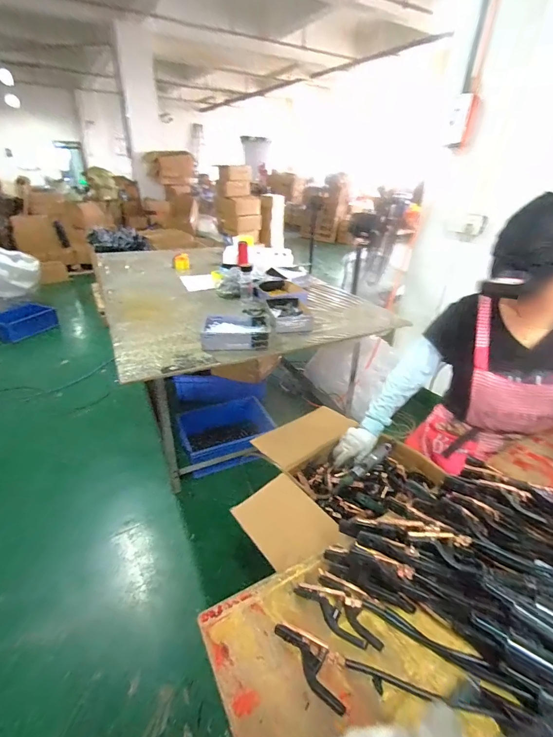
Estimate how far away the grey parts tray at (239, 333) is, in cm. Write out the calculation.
Edges: (201, 333), (269, 333)
Physical size ≈ 27.2 cm
Size in the image = 269 - 201 = 68 px
Focal length ≈ 350 px
Distance = focal length · physical size / size in the image = 350 · 27.2 / 68 = 140.0 cm
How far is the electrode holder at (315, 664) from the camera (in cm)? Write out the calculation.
Edges: (282, 623), (342, 716)
Physical size ≈ 15.0 cm
Size in the image = √((342 - 282)² + (716 - 623)²) = 111 px
Distance = focal length · physical size / size in the image = 350 · 15.0 / 111 = 47.3 cm
